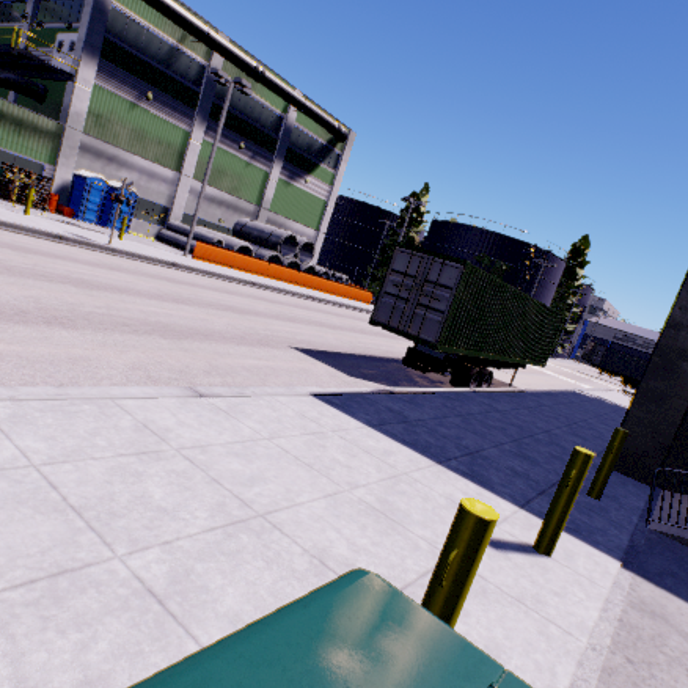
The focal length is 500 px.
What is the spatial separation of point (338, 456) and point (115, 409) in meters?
2.55

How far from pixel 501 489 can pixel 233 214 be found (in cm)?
3903

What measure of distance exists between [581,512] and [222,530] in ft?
17.7

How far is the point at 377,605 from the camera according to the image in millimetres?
1770

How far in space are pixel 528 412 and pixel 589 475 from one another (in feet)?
16.7

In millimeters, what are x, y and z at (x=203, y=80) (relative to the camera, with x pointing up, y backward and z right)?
(18476, -36439, -9811)

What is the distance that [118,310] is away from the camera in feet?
37.4

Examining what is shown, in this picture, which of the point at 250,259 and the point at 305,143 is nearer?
the point at 250,259

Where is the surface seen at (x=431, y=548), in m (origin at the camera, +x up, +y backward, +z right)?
(-1.89, -4.55, 0.81)

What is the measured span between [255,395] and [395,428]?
7.68ft

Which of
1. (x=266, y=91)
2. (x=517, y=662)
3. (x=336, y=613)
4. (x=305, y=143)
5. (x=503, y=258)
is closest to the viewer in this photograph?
(x=336, y=613)

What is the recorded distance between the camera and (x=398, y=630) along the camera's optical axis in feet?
5.47

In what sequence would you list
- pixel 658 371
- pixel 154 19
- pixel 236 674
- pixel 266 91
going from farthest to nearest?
pixel 266 91
pixel 154 19
pixel 658 371
pixel 236 674

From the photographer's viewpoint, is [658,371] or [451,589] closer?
[451,589]

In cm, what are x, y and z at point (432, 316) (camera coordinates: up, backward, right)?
(71, -1310, 235)

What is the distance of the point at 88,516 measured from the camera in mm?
3516

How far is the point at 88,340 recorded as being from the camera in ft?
27.9

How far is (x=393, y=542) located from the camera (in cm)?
445

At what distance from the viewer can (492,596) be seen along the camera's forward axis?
4.08 m

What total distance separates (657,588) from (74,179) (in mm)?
35230

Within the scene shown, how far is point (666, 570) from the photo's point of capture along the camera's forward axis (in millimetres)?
5902

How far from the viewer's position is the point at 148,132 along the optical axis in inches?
1366

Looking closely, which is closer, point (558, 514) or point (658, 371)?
point (558, 514)
